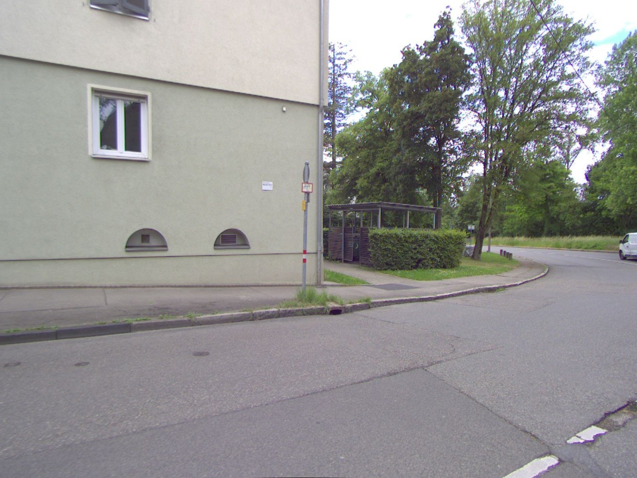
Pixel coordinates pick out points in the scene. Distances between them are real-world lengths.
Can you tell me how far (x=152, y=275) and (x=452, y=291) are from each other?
8097mm

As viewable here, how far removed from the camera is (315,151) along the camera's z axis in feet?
35.1

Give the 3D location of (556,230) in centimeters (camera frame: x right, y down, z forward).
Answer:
(3435, -120, 5773)

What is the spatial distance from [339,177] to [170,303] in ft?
94.0

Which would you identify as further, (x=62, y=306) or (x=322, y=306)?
(x=322, y=306)

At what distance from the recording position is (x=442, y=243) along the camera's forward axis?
17949mm

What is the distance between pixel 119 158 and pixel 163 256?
232 centimetres

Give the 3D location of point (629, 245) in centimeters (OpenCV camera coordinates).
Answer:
(2125, 40, 2753)

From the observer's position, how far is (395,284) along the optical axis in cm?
1170

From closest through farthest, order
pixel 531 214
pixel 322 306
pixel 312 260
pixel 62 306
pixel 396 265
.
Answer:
1. pixel 62 306
2. pixel 322 306
3. pixel 312 260
4. pixel 396 265
5. pixel 531 214

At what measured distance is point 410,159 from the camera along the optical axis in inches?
983

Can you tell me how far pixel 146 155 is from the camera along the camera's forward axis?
8839 mm

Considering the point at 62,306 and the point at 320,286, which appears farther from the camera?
the point at 320,286

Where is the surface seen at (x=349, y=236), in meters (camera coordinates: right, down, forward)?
(1.55, -0.10, 19.90)

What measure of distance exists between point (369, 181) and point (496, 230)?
1813 inches

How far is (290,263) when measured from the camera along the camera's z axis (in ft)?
35.1

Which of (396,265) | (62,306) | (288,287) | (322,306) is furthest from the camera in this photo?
(396,265)

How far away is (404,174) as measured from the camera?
87.8 ft

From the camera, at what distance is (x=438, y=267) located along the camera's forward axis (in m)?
16.9

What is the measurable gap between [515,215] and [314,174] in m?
58.1

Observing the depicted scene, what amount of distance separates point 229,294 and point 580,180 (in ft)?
203

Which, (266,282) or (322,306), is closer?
(322,306)

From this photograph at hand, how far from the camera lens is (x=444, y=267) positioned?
16674 millimetres
